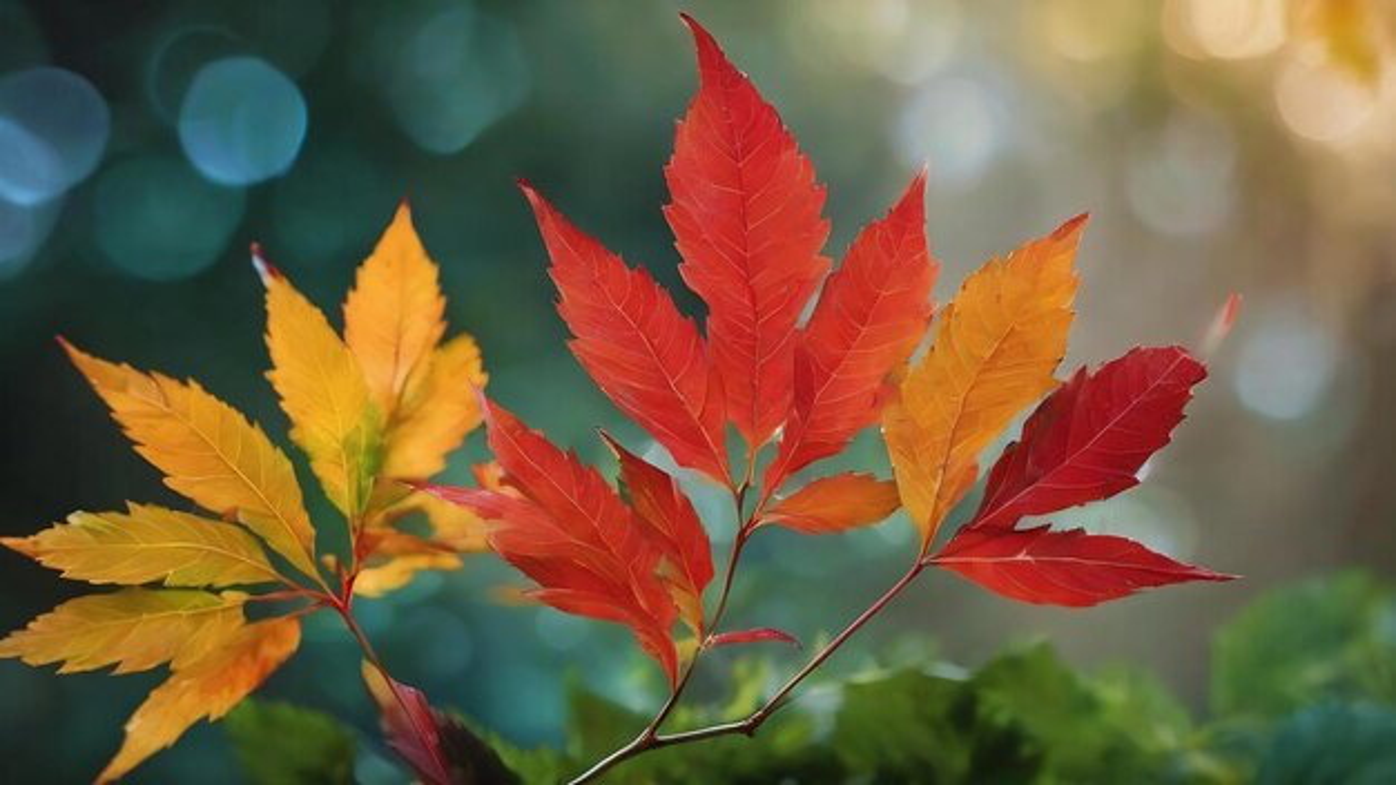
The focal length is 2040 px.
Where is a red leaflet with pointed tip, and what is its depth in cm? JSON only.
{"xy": [745, 235], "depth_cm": 39.4}
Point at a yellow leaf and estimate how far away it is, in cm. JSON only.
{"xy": [980, 371], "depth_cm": 39.6}
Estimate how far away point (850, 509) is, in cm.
42.3
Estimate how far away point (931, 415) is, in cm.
40.0
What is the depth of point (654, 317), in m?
0.40
